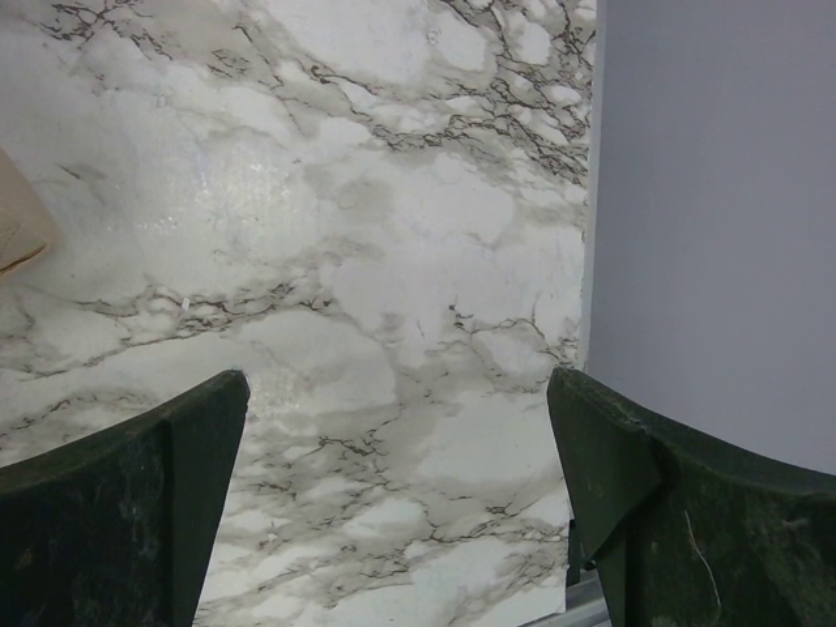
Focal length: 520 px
How far laterally do the gripper fingers have to travel to be aligned with the tan-brown paper roll seen at (28, 227)? Answer in cm. Roughly is fine. Leave out the unit. Count right as positive. -> -10
how far do I still have to push forward to be even with the tan-brown paper roll seen at (28, 227)
Answer in cm. Roughly is fine. Leave out the unit. -> 3
